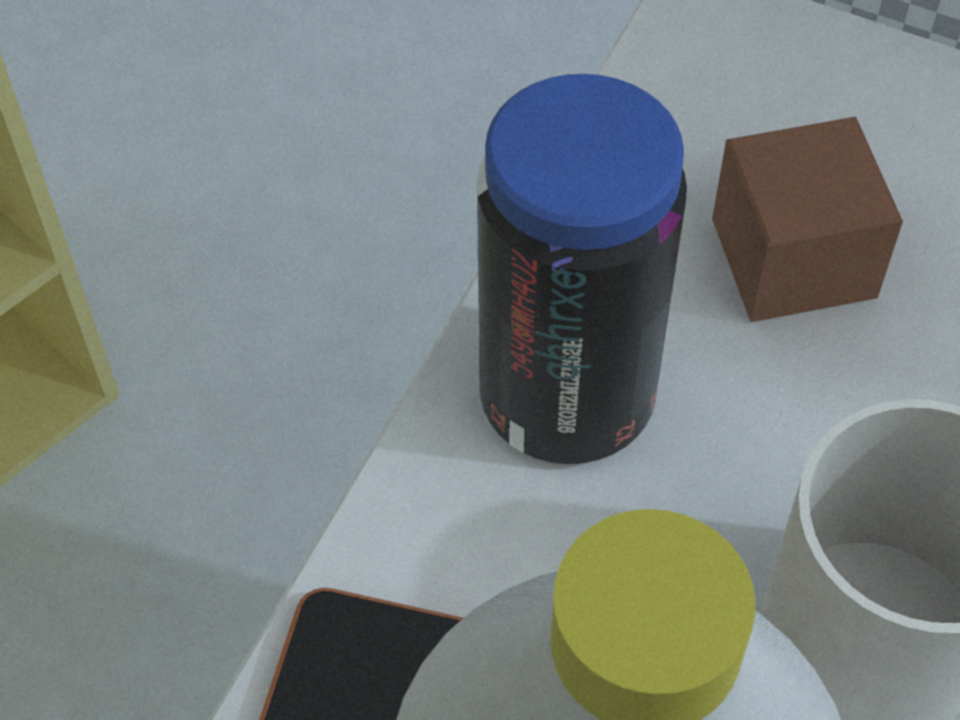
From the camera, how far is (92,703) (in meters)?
1.499

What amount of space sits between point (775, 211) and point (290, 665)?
23.7 centimetres

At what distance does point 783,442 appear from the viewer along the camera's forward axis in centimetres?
62.7

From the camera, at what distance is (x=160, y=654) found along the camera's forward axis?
5.000 ft

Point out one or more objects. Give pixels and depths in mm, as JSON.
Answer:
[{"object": "cube", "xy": [805, 218], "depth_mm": 619}]

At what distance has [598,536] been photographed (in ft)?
0.849

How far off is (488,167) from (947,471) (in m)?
0.179

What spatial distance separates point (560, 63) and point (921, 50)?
1195 mm

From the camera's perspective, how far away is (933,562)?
1.945 ft

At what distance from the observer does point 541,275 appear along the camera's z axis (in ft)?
1.715

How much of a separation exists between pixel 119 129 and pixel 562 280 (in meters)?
1.419

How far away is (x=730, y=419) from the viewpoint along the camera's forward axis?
0.633 meters

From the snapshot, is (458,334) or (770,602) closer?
(770,602)

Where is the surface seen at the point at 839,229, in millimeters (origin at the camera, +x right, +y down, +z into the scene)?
(130, -47, 616)

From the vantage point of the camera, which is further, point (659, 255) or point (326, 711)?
point (326, 711)

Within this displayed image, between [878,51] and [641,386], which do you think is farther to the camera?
[878,51]

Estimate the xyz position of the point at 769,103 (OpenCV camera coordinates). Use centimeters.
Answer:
(12.2, -10.8, 71.7)

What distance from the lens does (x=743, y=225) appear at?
63.9 centimetres
